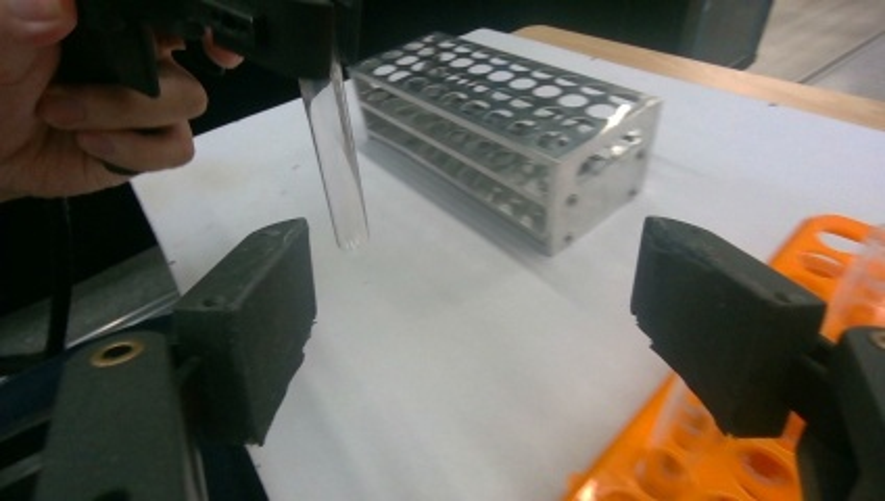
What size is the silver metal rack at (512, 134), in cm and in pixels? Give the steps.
Real size ≈ 25.5 cm
Edges: (357, 96), (639, 188)
Size in the image = sqrt((639 - 357)^2 + (188 - 96)^2) = 297 px
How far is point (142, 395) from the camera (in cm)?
5.3
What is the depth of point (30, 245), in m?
1.14
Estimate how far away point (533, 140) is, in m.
0.27
